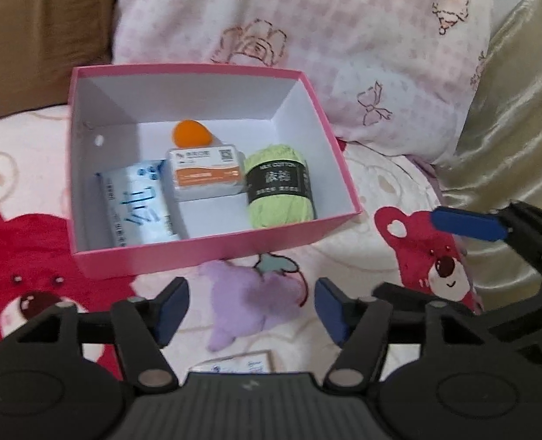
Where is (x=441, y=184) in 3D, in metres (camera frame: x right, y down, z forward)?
(0.527, -0.105, 0.899)

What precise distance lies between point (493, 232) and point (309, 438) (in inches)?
8.15

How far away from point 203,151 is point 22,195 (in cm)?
23.1

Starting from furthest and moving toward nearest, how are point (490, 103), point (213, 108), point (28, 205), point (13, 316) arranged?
1. point (490, 103)
2. point (213, 108)
3. point (28, 205)
4. point (13, 316)

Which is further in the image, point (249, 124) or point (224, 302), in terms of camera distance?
point (249, 124)

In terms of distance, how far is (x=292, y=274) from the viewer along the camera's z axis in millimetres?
398

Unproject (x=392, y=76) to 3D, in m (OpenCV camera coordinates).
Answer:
(0.198, -0.227, 0.458)

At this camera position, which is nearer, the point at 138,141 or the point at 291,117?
the point at 138,141

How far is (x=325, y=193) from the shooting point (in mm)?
394

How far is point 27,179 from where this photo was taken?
0.305m

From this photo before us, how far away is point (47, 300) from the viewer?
0.887 ft

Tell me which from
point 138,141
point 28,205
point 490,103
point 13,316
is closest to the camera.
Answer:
point 13,316

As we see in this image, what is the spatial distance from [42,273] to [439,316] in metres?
0.351

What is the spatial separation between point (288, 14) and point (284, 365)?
441 mm

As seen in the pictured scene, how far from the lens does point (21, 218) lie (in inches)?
11.34

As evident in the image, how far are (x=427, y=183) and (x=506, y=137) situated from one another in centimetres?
40.6

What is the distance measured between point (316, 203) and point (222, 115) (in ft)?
0.591

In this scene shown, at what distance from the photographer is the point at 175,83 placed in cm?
34.8

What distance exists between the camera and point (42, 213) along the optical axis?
302 mm

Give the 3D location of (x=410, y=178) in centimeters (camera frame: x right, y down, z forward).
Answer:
(25.9, -7.4, 55.9)

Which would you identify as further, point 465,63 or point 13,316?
point 465,63

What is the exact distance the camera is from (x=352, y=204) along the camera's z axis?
1.160 feet

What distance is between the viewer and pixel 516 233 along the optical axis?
0.171 meters
